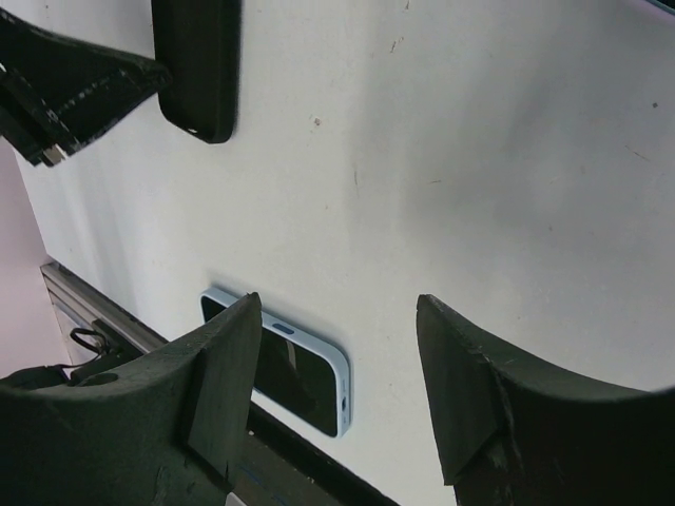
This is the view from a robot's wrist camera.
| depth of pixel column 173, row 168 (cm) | 33 |
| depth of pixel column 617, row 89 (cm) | 13 |
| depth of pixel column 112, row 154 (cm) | 39 |
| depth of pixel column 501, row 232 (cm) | 17 |
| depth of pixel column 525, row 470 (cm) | 6 |
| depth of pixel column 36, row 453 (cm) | 4 |
